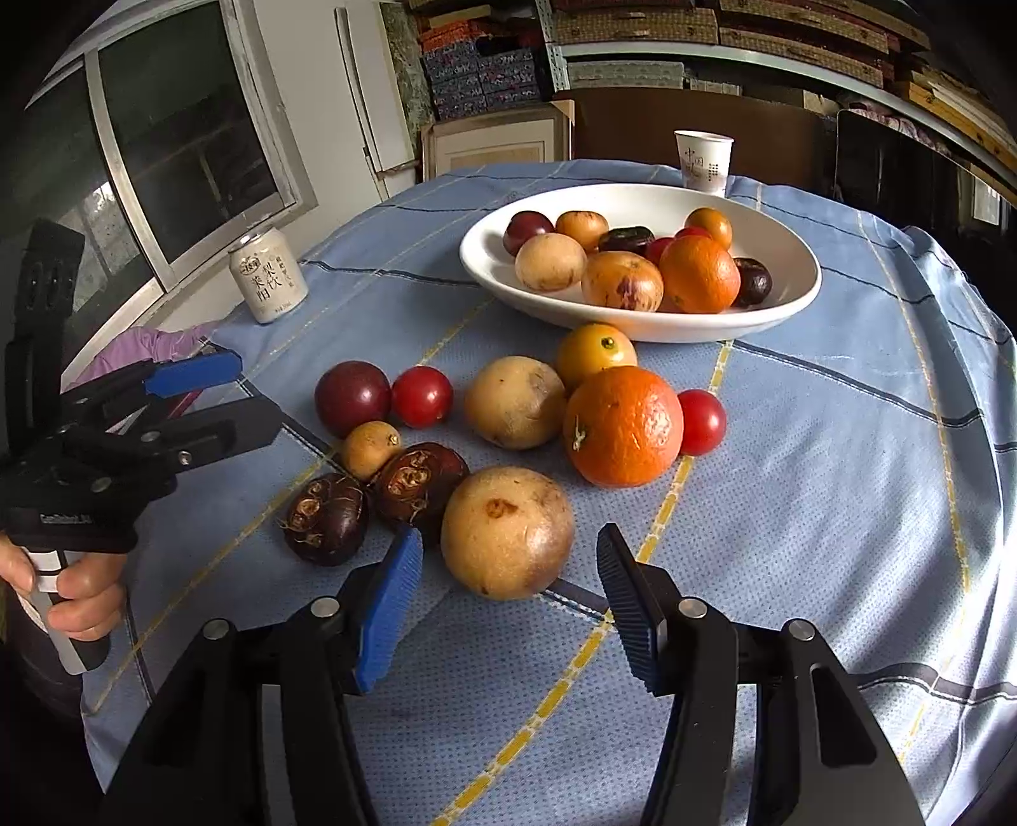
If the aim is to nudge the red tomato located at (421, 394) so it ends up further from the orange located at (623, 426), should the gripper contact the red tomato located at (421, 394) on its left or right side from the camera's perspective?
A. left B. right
B
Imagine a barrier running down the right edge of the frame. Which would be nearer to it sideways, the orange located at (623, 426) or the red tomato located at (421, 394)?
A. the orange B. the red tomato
A
